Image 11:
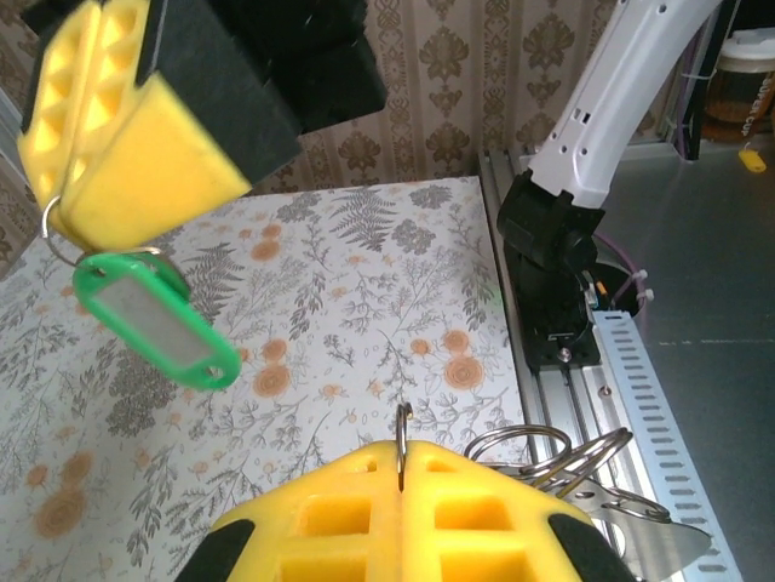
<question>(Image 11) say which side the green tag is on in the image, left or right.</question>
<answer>left</answer>
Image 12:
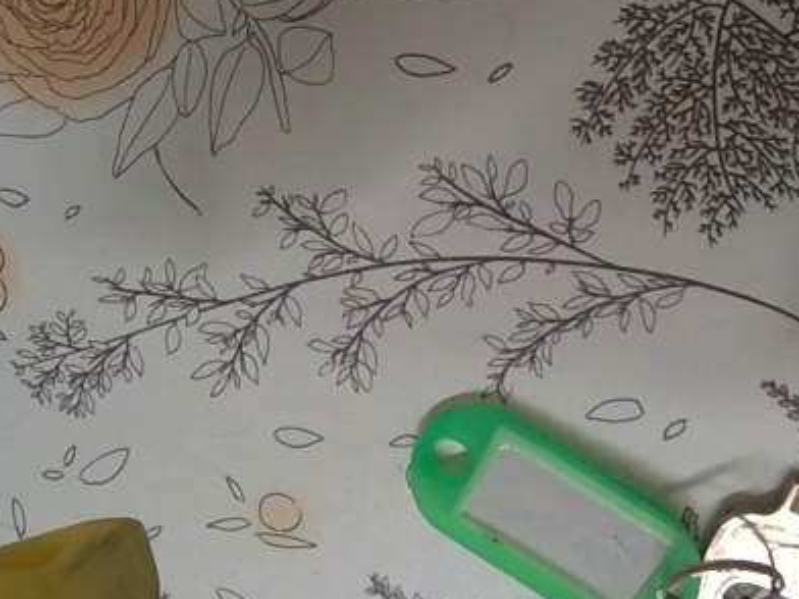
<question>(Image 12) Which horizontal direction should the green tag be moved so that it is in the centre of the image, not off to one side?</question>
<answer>left</answer>
